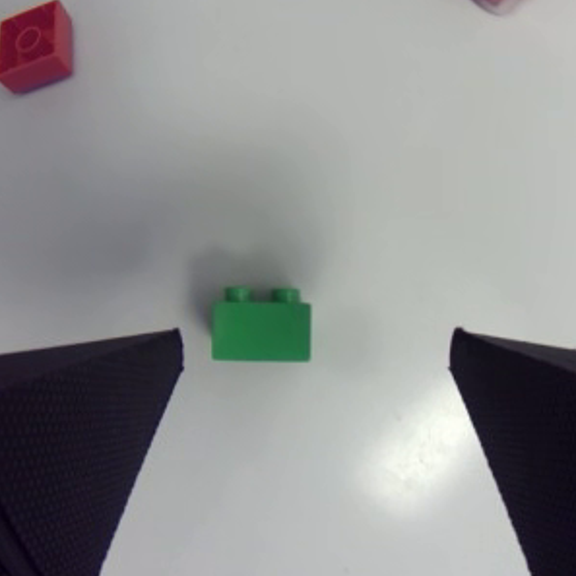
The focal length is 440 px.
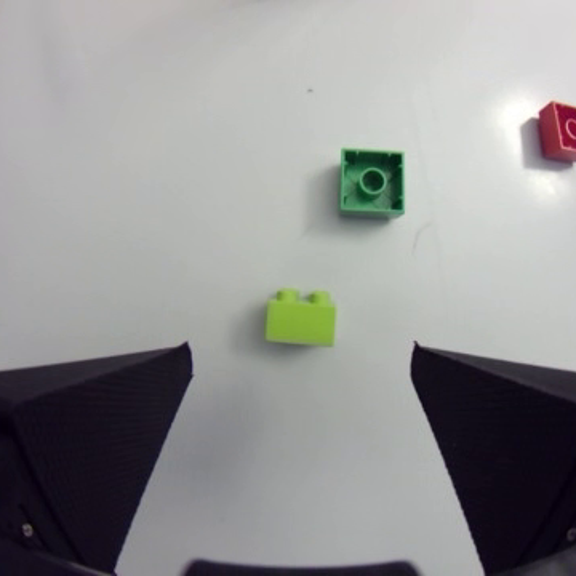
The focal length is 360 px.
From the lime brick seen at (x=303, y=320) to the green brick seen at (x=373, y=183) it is 78 mm.
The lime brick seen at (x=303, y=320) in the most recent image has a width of 21 mm.
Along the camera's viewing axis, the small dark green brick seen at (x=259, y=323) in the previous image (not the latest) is 136 mm out.
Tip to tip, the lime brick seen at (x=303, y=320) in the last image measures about 31 mm.
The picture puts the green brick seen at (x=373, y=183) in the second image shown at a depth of 181 mm.
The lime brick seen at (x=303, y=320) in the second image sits 162 mm from the camera.
